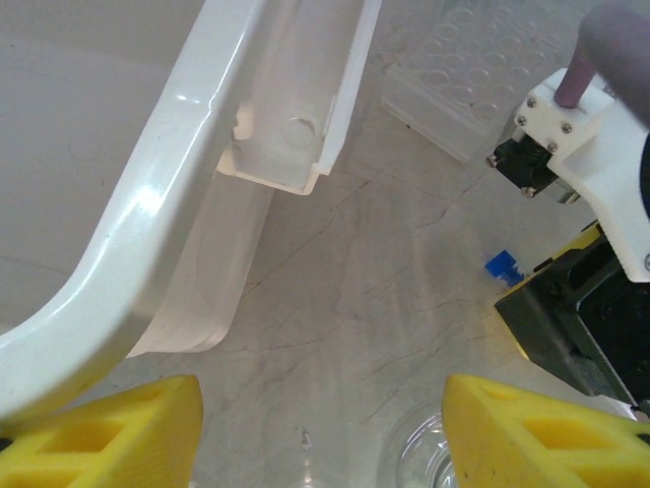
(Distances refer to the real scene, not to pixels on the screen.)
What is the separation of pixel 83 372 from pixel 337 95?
0.281 ft

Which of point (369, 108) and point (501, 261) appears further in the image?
point (369, 108)

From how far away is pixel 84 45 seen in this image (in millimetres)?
304

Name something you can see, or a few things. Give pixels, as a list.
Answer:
- clear glass vessel (427, 463)

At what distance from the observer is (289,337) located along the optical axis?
0.23m

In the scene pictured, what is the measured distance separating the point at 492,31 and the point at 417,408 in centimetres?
25.5

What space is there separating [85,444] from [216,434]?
0.521 ft

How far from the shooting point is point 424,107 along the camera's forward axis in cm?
25.6

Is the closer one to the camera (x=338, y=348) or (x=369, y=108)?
(x=338, y=348)

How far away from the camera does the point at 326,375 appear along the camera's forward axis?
0.23 metres

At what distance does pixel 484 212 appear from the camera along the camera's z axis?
0.847 ft

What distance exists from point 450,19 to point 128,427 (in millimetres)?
306

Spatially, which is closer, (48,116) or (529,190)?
(529,190)

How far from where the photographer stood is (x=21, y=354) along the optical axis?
0.06 m

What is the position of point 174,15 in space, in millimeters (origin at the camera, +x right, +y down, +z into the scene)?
(-116, -183, 315)

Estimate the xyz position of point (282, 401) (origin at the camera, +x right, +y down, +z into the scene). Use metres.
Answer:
(-0.020, 0.086, 0.220)

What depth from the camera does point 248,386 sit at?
223 millimetres

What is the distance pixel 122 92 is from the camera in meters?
0.29
